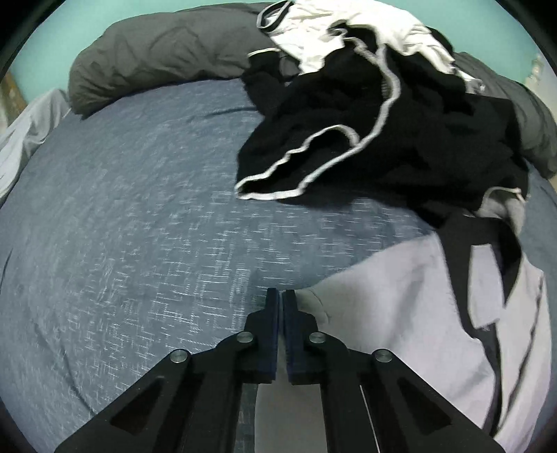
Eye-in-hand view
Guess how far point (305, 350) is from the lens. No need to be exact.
73 millimetres
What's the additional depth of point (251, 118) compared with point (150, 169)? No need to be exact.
45 millimetres
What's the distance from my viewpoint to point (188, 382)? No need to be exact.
55 millimetres
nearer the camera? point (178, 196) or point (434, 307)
Point (434, 307)
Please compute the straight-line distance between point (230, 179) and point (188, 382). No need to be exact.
186 millimetres
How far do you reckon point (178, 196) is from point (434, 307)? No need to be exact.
248 millimetres
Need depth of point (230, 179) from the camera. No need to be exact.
207 millimetres
